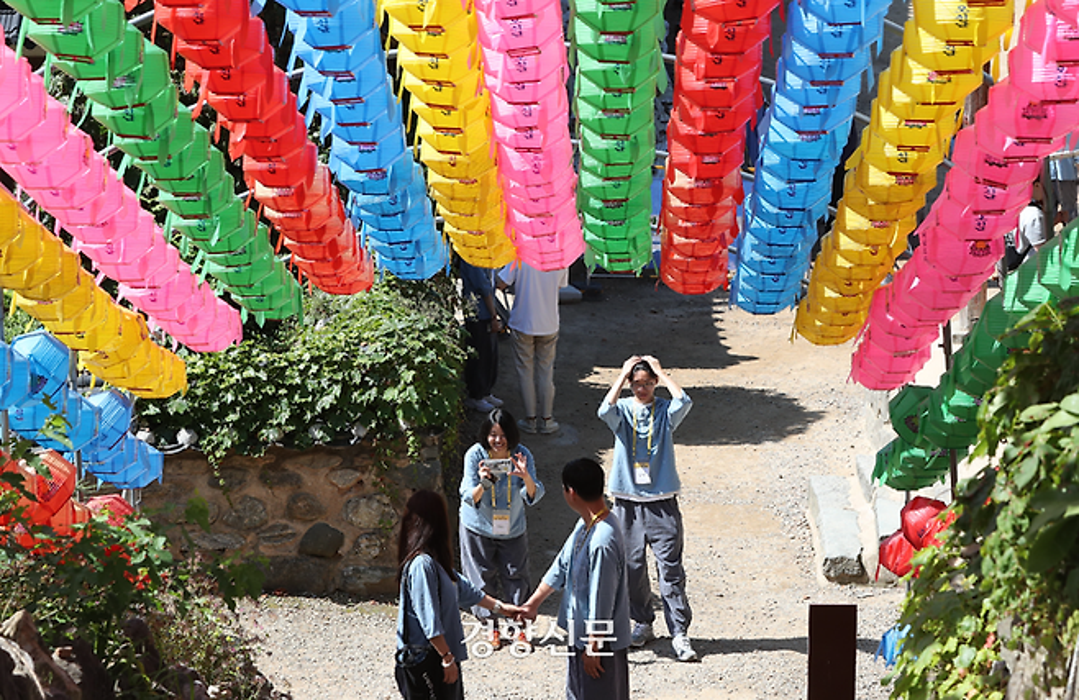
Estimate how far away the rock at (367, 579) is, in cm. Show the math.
Endpoints: (339, 580), (396, 583)
Physical size ≈ 32.7 cm
Apparent size = √((396 - 339)² + (583 - 580)²) = 57 px
Focal length ≈ 2430 px
Distance from the camera = focal length · physical size / apparent size = 2430 · 32.7 / 57 = 1394.1 cm
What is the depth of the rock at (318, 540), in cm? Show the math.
Endpoints: (299, 541), (343, 541)
Physical size ≈ 25.1 cm
Apparent size = 343 - 299 = 44 px
Distance from the camera = focal length · physical size / apparent size = 2430 · 25.1 / 44 = 1386.2 cm
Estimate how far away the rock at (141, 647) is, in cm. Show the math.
Endpoints: (129, 617), (158, 671)
Physical size ≈ 18.0 cm
Apparent size = √((158 - 129)² + (671 - 617)²) = 61 px
Distance from the camera = focal length · physical size / apparent size = 2430 · 18.0 / 61 = 717.0 cm
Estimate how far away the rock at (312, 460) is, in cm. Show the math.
Endpoints: (282, 463), (342, 460)
Physical size ≈ 34.1 cm
Apparent size = √((342 - 282)² + (463 - 460)²) = 60 px
Distance from the camera = focal length · physical size / apparent size = 2430 · 34.1 / 60 = 1381.0 cm
